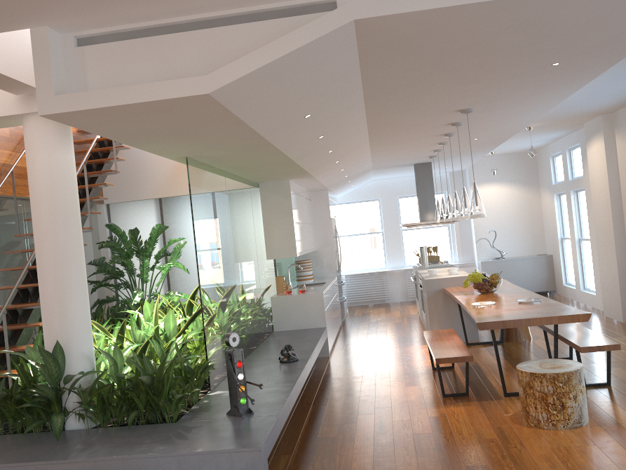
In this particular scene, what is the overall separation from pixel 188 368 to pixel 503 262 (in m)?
8.13

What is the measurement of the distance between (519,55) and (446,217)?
3.99 m

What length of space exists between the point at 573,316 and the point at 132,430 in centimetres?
340

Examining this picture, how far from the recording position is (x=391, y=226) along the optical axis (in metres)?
12.8

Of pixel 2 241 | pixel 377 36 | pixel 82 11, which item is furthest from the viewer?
pixel 2 241

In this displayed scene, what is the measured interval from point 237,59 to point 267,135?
147 centimetres

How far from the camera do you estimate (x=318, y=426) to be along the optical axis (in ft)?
16.5

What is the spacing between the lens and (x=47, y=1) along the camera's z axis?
2.80 meters

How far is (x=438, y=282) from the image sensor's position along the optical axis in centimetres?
789

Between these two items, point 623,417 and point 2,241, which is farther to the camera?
point 2,241

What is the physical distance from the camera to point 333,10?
312 cm

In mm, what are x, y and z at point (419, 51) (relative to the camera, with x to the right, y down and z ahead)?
(616, -1060, 3591)

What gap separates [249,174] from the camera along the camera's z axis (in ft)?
22.2

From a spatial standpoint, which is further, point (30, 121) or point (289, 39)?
point (30, 121)

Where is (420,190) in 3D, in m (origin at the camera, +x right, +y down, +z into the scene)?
(1.75, -0.72, 10.09)

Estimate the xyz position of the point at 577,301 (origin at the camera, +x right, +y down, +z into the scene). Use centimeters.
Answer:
(438, 110, 1032)

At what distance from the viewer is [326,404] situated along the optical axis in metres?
5.63

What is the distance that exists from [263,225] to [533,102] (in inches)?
144

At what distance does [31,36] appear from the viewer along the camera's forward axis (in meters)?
3.11

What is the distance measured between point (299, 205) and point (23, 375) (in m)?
4.79

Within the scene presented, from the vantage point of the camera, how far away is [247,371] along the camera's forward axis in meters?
5.62

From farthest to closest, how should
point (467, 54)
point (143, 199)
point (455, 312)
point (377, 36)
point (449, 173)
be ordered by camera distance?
point (449, 173), point (143, 199), point (455, 312), point (467, 54), point (377, 36)

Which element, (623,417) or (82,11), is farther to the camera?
(623,417)
